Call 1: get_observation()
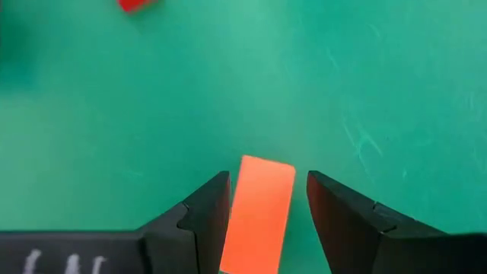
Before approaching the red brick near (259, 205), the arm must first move 3 mm left and 25 mm down.
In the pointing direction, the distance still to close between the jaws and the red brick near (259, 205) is 16 mm.
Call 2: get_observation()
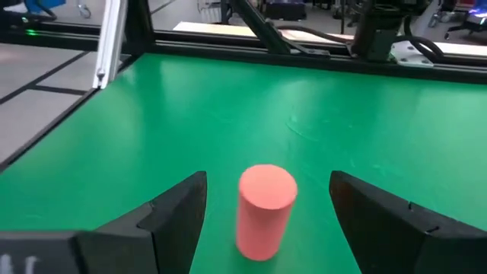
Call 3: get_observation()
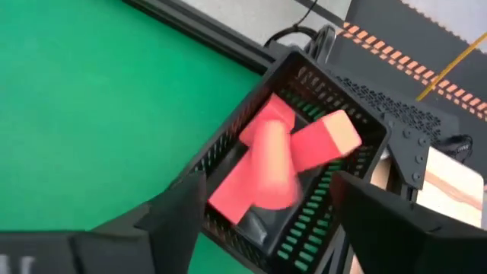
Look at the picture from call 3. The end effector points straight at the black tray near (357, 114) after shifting 86 mm right and 0 mm up.
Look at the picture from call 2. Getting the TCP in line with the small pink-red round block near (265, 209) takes 2 mm left and 15 mm down.
